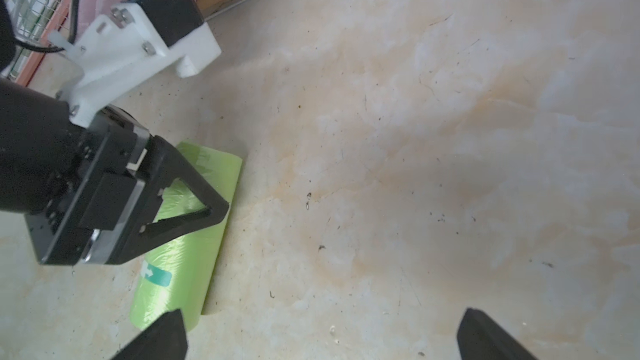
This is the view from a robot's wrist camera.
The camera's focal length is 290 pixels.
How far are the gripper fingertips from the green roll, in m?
0.144 meters
